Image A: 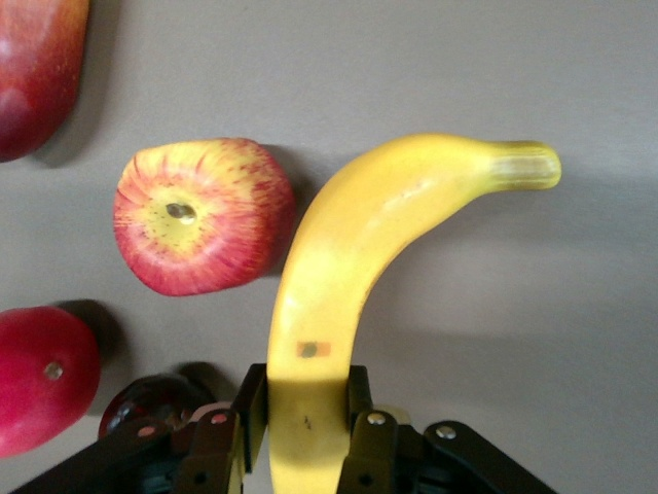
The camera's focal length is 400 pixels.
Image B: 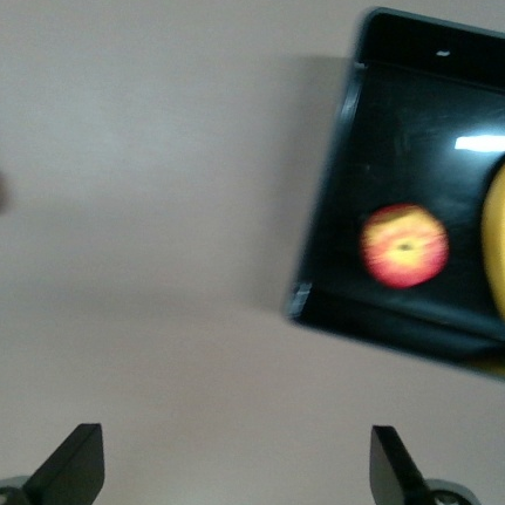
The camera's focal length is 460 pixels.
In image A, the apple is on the left.
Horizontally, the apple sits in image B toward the right.
